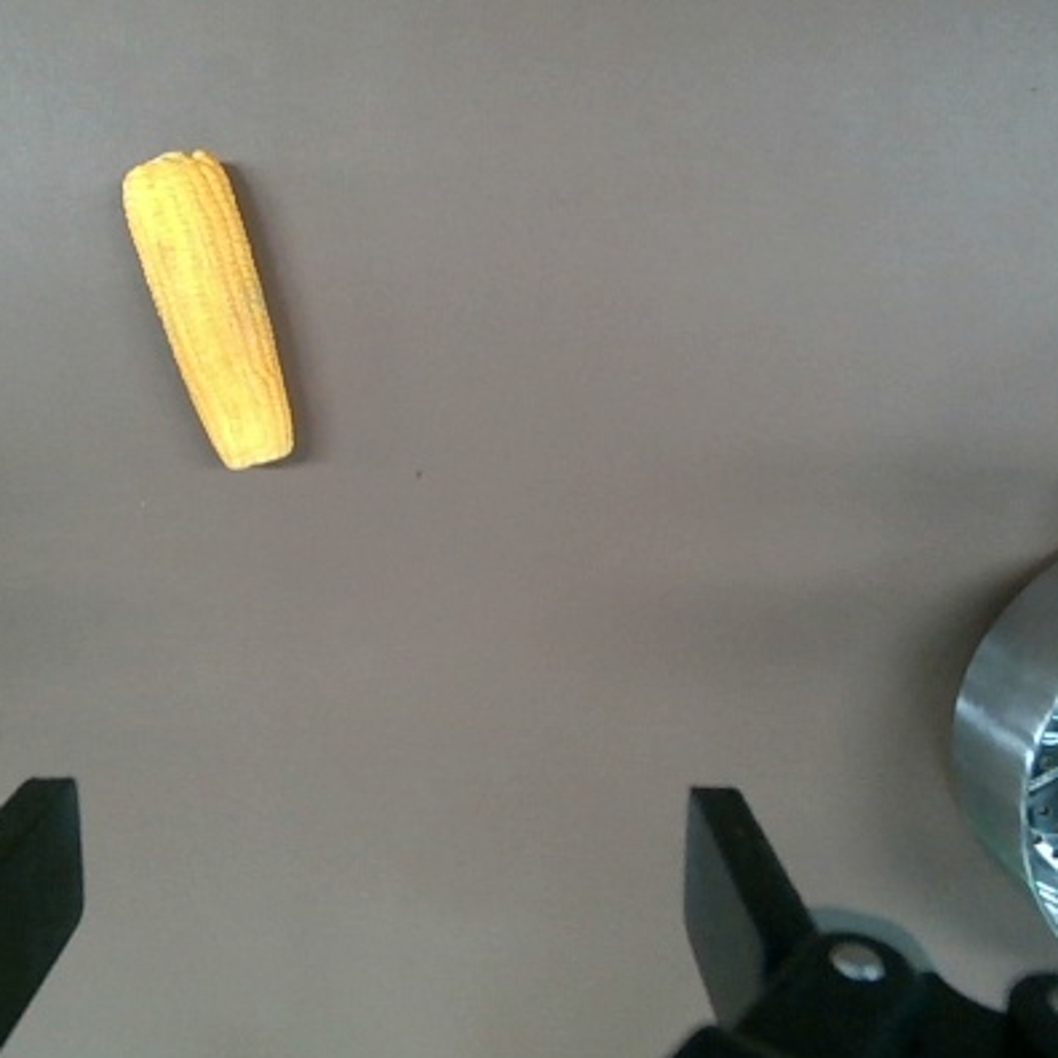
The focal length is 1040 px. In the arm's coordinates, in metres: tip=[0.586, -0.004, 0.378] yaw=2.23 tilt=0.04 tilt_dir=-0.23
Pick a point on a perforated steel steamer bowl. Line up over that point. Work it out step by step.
Perforated steel steamer bowl: at (1043, 725)
Spot straight below the gripper: (457, 444)
Gap right in the picture ≈ 0.273 m
Gap up in the picture ≈ -0.123 m
Picture right, in the arm's axes = (cos(yaw), sin(yaw)) = (cos(2.23), sin(2.23)) = (-0.612, 0.790)
Picture up, in the arm's axes = (-sin(yaw), cos(yaw)) = (-0.790, -0.612)
Move = gap right × picture right + gap up × picture up = 0.273 × (-0.612, 0.790) + (-0.123) × (-0.790, -0.612) = (-0.070, 0.291) m
Target = tip + move = (0.586, -0.004) + (-0.070, 0.291) = (0.516, 0.287) m
Length of the move = √((-0.070)² + 0.291²) = 0.299 m
Lined up before the move (within 0.02 m)? 0.299 ≥ 0.02, so no
